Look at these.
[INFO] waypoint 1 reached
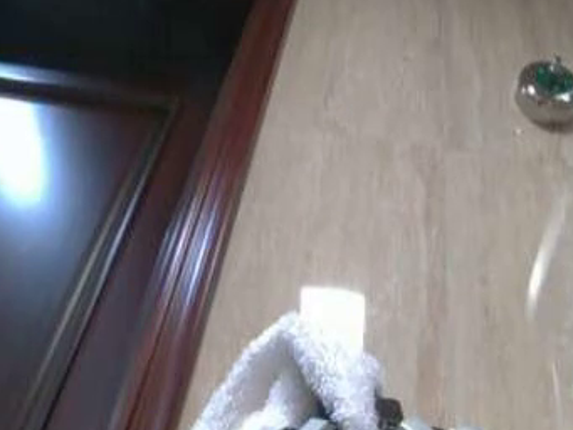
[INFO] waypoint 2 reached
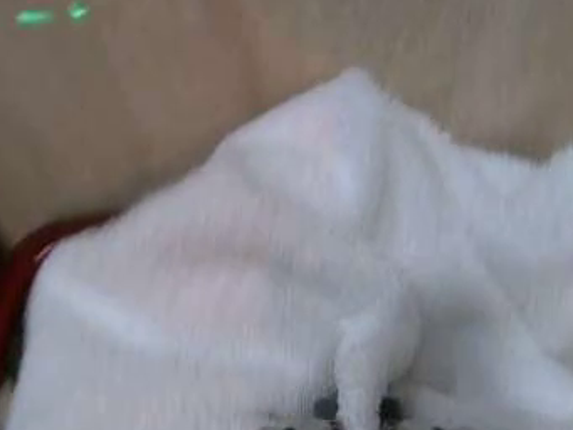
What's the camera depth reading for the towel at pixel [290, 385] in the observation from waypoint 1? 216 millimetres
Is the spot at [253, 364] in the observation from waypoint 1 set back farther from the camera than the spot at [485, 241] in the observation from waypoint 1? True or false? false
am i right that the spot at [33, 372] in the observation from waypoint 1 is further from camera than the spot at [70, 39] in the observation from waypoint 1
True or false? false
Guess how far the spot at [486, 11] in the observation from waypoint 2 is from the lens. 214 millimetres
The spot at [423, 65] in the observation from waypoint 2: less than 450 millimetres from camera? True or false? true
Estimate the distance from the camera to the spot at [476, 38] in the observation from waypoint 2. 222 millimetres
